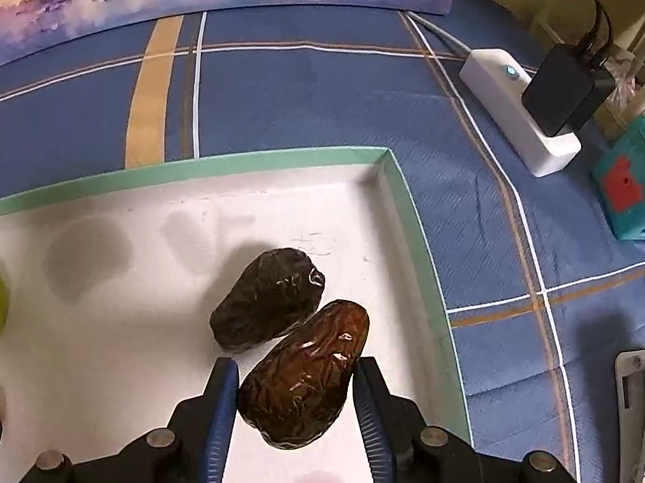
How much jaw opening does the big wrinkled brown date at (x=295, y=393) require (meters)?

0.028 meters.

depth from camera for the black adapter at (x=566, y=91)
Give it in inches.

6.9 inches.

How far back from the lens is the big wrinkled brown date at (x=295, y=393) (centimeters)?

10.5 centimeters.

